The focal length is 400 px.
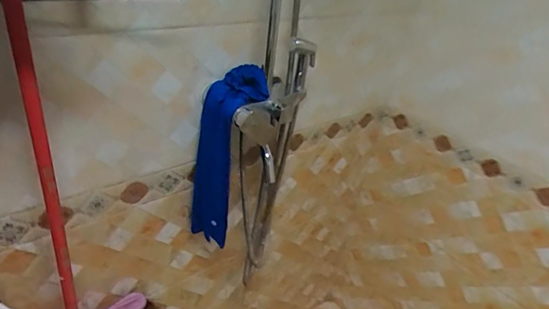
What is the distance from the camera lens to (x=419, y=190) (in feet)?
4.33

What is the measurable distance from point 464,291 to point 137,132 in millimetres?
1098

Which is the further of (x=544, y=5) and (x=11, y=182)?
(x=544, y=5)

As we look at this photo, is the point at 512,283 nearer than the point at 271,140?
No

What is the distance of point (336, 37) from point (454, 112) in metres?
0.42

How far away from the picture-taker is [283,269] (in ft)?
4.51

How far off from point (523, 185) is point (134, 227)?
3.179 ft

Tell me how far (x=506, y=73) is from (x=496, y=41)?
8.6cm

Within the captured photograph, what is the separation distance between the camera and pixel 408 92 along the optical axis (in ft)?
3.97

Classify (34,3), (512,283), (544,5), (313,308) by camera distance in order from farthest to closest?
(313,308)
(512,283)
(544,5)
(34,3)

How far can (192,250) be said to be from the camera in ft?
3.39

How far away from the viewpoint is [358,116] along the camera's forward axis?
124.1 centimetres

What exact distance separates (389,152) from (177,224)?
2.481ft

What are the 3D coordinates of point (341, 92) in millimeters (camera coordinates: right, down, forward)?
(189, -177, 1150)

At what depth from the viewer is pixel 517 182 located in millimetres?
1060

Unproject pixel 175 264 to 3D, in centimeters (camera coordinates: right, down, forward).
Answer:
(-24.9, 27.8, 101.7)

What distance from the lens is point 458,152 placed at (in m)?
1.16

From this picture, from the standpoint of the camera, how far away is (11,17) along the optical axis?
1.704 ft

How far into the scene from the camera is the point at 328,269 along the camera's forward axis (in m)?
1.70

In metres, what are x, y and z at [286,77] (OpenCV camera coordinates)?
(0.027, -0.168, 0.880)

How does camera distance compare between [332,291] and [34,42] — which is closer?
[34,42]

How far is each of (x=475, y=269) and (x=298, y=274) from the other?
576 mm

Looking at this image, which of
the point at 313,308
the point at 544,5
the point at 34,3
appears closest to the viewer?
the point at 34,3
